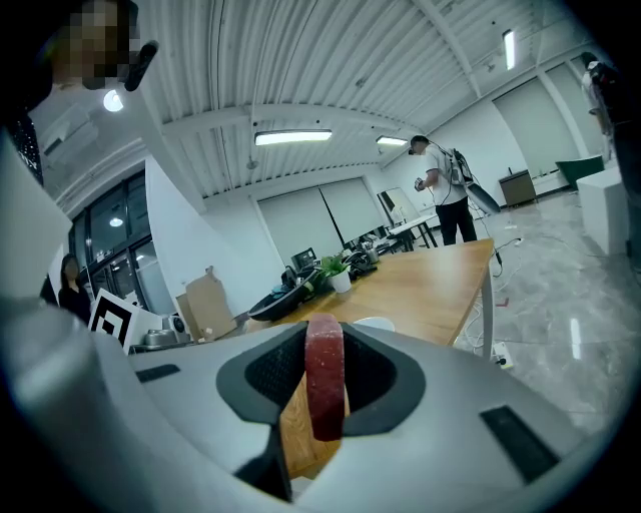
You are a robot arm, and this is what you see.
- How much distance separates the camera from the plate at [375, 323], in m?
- 0.37 meters.
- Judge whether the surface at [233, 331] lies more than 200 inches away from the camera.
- No.
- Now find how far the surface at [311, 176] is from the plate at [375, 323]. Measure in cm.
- 404 centimeters.
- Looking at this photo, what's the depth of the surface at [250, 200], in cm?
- 314 centimeters.
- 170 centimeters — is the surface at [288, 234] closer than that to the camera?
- No.
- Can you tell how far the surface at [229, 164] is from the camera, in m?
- 2.19 meters.
